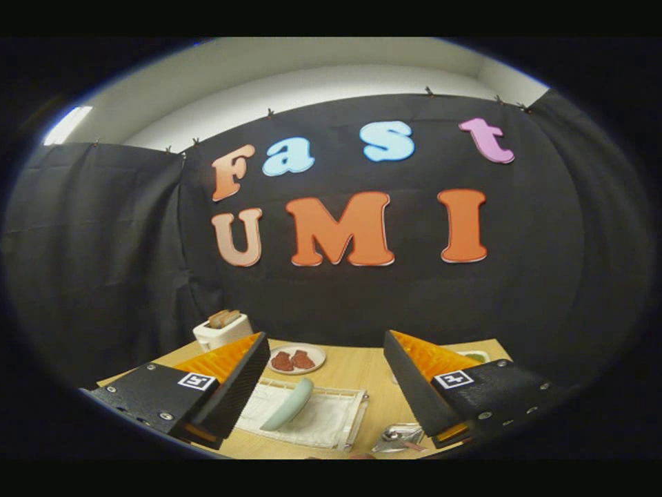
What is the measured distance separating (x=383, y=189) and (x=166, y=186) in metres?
1.00

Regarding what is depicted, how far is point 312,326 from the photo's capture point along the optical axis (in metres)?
0.73

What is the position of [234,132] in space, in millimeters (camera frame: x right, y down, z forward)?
(-389, -558, 758)

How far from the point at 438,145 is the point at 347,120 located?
301mm

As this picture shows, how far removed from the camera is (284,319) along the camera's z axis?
2.493 feet

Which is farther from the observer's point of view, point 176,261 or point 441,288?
point 176,261

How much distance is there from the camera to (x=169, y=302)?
860mm

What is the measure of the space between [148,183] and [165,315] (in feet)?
2.43

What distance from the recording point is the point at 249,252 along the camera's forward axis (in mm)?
778

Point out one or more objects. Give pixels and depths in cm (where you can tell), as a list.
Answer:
- pale green ceramic plate (289,405)
- wooden table (356,376): 56.1 cm

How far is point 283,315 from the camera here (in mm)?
758

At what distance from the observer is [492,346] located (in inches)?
20.83

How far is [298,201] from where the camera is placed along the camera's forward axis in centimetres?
69.7

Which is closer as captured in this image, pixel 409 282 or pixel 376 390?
pixel 376 390

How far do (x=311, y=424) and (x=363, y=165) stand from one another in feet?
2.60

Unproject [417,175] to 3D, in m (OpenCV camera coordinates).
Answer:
(0.251, -0.242, 0.591)

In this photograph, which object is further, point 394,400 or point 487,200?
point 487,200

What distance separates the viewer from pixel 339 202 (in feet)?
2.18
